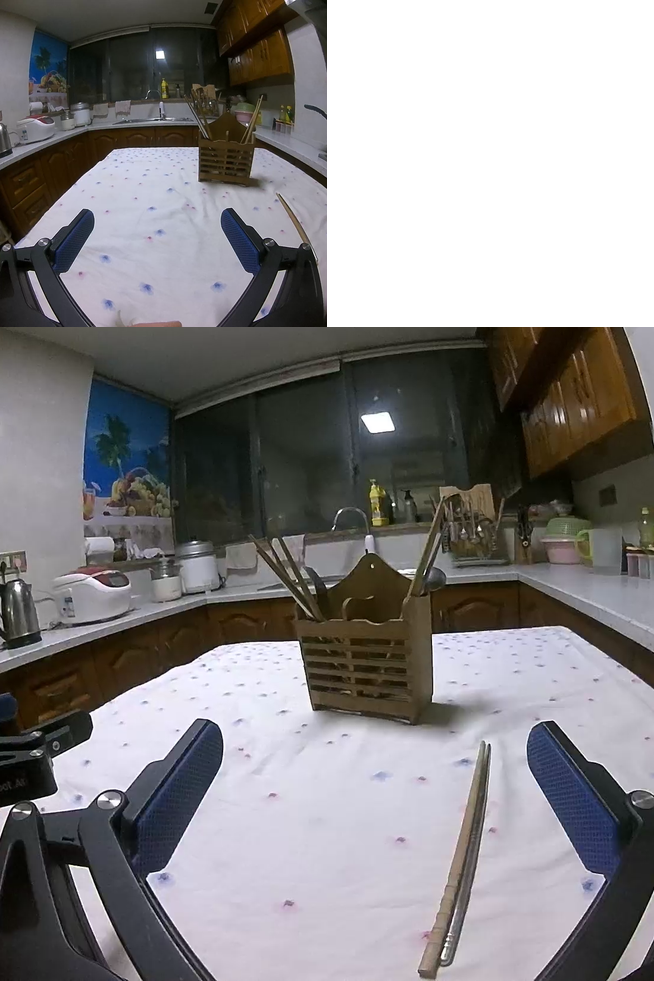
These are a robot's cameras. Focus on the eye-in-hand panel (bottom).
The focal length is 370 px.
Edge to edge, the wooden holder at x=367, y=662 spans 0.16 m.
In this photo, of the desk at x=632, y=730 and the loose chopsticks at x=462, y=850, the more distant one is the desk.
